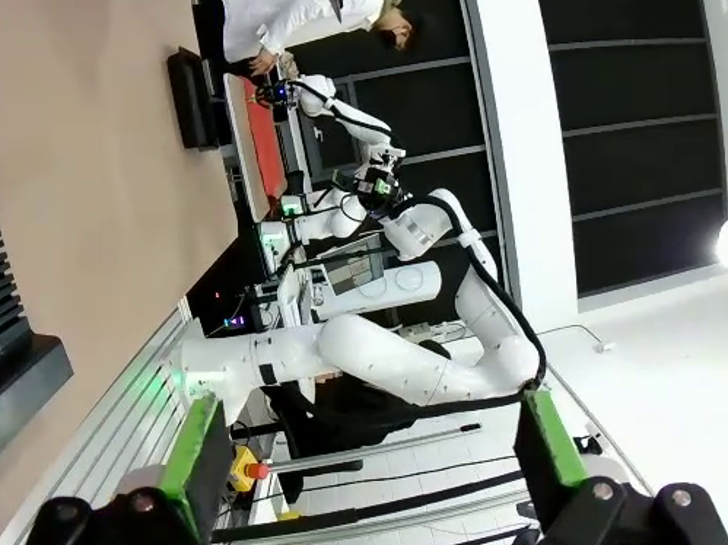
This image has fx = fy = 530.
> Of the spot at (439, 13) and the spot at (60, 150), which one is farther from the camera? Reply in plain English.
The spot at (439, 13) is deeper.
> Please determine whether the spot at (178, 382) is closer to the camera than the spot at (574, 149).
Yes.
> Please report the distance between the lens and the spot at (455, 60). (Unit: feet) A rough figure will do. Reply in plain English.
Its depth is about 15 ft.
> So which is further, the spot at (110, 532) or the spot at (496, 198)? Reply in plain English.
The spot at (496, 198), by depth.
